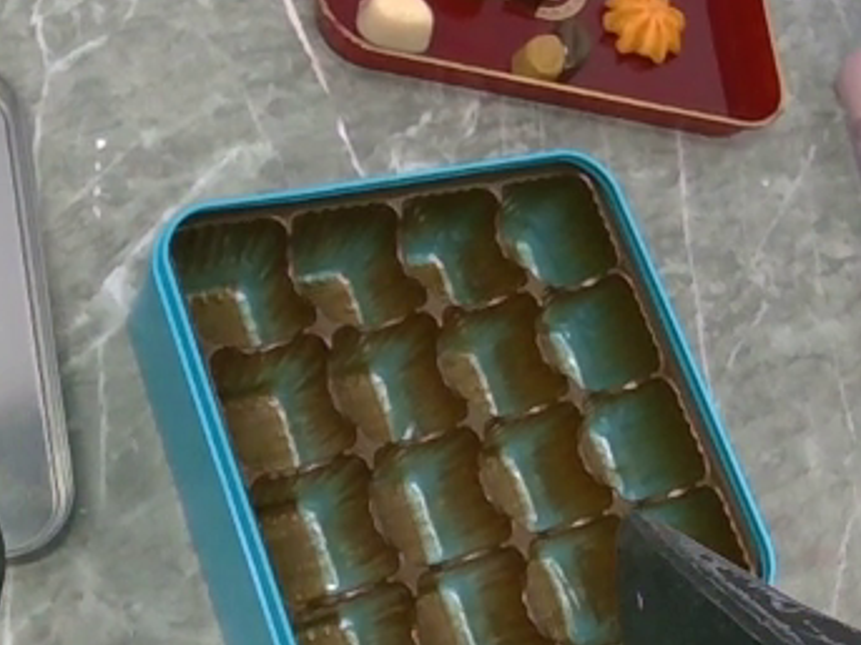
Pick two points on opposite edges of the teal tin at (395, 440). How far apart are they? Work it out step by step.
Real size ≈ 19.3 cm
Edges: (190, 523), (677, 328)
Apparent size = √((677 − 190)² + (523 − 328)²) = 525 px
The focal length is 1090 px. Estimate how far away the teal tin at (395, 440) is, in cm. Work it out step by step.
Distance = focal length × real size / apparent size = 1090 × 19.3 / 525 = 40.1 cm
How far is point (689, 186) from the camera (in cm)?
50.9
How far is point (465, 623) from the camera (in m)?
0.382
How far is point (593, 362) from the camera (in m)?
0.411
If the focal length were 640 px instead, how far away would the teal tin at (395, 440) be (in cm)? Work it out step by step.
Distance = focal length × real size / apparent size = 640 × 19.3 / 525 = 23.5 cm
